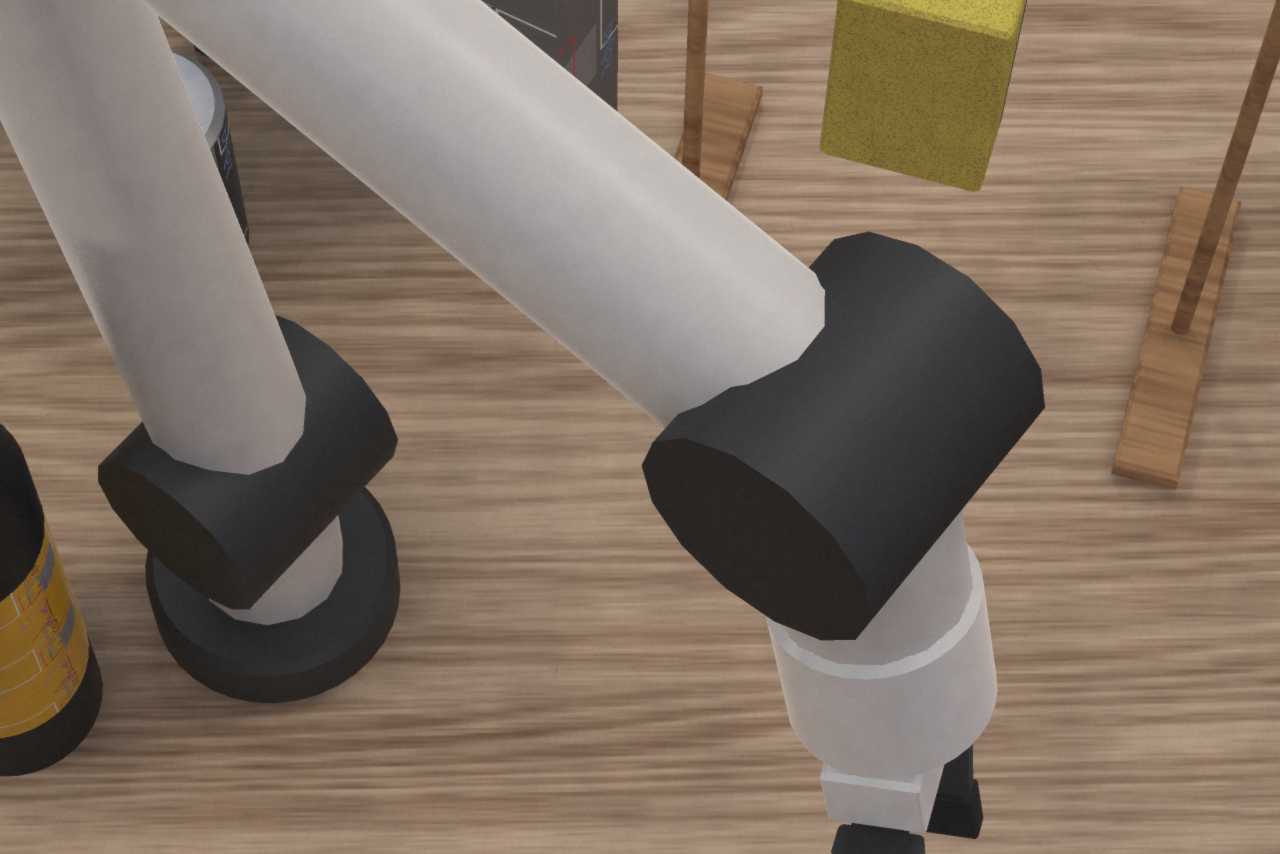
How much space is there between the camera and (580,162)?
2.701 feet

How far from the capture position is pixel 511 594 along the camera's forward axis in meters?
1.274

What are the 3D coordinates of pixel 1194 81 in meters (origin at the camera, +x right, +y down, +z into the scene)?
(0.275, -0.171, 1.420)

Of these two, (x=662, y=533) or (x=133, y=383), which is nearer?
(x=133, y=383)

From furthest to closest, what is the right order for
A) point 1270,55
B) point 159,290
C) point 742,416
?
point 1270,55 → point 159,290 → point 742,416

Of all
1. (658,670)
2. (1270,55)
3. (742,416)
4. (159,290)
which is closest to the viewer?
(742,416)

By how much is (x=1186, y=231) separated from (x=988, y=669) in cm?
49.9

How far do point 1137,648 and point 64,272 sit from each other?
1.734 feet

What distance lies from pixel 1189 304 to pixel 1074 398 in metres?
0.068

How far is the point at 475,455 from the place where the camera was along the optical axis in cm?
130.9

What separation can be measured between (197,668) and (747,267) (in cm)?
48.5

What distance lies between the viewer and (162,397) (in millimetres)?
1084

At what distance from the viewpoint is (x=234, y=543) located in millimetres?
1119

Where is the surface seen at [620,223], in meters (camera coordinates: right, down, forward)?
(-0.006, -0.058, 0.821)

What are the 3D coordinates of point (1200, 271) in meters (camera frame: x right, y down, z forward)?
(0.251, -0.070, 1.285)

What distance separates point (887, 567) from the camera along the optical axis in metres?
0.815

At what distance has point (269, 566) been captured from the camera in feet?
3.732

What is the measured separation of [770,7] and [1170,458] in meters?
0.318

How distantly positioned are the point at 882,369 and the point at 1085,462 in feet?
1.683

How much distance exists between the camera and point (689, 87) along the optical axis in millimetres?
1277

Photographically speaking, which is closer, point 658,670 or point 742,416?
point 742,416

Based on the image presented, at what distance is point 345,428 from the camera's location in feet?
3.760
